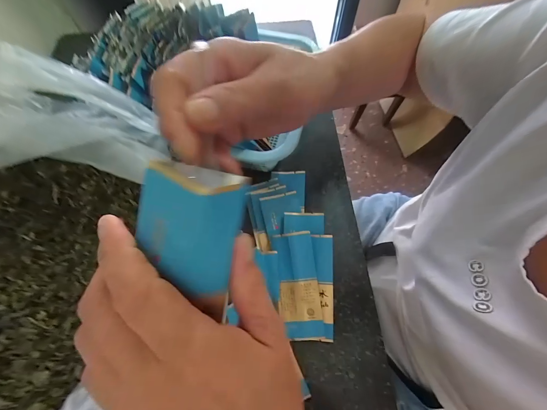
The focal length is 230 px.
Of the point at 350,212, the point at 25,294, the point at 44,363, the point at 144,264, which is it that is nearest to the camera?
the point at 144,264

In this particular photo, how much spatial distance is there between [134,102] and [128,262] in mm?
225

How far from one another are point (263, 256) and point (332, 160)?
0.201 metres

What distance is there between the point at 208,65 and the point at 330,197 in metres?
0.279

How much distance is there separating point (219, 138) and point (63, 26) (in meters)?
0.775

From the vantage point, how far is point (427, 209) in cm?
29.2

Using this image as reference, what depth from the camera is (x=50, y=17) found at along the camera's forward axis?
0.534 m

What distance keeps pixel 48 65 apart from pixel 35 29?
49.1 cm

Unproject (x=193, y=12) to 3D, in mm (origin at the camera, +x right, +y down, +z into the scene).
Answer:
(-120, -289, 349)

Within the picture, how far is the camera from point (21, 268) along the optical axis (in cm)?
23.0

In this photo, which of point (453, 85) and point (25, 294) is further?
point (453, 85)

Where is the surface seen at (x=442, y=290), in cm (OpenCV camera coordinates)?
(16.8, 8.5, 23.0)

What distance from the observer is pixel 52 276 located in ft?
0.769

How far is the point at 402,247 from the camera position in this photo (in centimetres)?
32.2

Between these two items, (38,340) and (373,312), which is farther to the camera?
(373,312)

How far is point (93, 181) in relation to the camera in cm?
26.5

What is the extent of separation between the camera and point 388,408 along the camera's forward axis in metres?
0.261

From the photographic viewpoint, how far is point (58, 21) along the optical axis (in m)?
0.563

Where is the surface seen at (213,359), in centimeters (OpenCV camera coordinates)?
(-2.5, 6.6, 9.9)

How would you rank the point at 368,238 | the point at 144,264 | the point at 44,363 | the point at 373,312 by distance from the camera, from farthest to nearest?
the point at 368,238 → the point at 373,312 → the point at 44,363 → the point at 144,264

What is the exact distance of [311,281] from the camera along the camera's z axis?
28.9 cm

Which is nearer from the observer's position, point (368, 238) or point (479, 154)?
point (479, 154)

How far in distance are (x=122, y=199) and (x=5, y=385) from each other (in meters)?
0.164
